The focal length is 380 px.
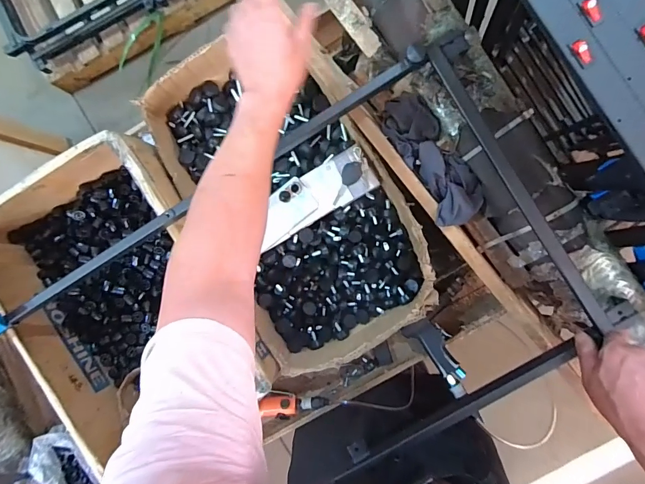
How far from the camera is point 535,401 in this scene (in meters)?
1.103

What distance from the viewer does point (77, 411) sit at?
2.251ft

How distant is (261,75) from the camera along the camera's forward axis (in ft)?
1.584

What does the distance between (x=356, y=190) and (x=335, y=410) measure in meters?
0.456

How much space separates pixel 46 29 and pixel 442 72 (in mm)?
1478

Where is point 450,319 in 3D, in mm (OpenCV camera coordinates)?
(266, 160, 791)

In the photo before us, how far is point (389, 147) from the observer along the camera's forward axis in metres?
0.602

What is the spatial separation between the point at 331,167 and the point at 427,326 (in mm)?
376

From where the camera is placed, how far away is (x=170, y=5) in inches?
54.25

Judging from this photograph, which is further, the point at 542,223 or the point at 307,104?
the point at 307,104

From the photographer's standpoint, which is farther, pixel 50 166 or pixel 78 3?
pixel 78 3

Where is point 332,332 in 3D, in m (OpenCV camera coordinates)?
(0.020, 0.178, 0.751)

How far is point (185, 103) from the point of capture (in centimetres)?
75.9

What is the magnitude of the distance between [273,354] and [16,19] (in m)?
1.545

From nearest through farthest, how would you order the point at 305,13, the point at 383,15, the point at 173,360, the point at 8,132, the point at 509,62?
the point at 173,360 → the point at 305,13 → the point at 383,15 → the point at 8,132 → the point at 509,62

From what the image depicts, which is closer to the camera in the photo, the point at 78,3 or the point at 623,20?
the point at 623,20

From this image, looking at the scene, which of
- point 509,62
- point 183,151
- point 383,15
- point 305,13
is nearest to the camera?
point 305,13

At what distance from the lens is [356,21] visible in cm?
65.0

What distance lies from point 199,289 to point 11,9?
1612 mm

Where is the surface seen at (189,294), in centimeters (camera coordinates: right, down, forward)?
(-12.9, 5.0, 37.1)

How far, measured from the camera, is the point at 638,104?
1.235ft

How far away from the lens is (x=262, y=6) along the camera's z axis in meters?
0.464

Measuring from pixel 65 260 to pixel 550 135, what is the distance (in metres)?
1.517
